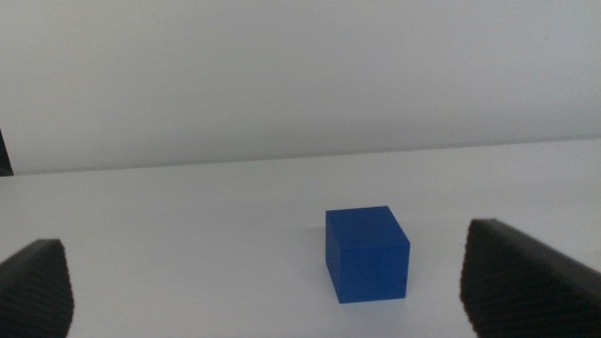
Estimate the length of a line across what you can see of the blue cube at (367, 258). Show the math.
True span ≈ 6.8 cm
Endpoints: (364, 208), (371, 300)
Apparent span = √((371 - 364)² + (300 - 208)²) = 92 px
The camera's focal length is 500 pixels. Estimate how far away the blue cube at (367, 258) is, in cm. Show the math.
Depth = focal length × true span / apparent span = 500 × 6.8 / 92 = 37.0 cm
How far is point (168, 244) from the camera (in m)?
0.46
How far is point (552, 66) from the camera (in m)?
0.61
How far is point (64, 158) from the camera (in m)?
0.63
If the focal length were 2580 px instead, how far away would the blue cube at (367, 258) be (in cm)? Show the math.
Depth = focal length × true span / apparent span = 2580 × 6.8 / 92 = 190.7 cm
